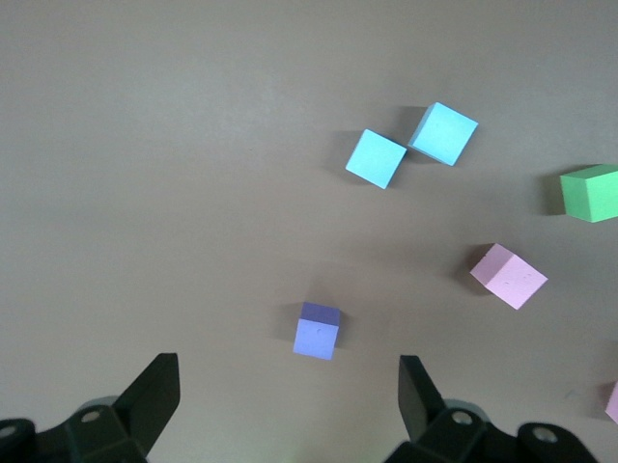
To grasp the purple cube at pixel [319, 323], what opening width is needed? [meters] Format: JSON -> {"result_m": 0.058}
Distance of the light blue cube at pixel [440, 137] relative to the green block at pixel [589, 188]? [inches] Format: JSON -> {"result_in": 8.0}
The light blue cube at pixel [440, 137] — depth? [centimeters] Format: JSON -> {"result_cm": 48.5}
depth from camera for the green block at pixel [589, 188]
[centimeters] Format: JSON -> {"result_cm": 48.0}
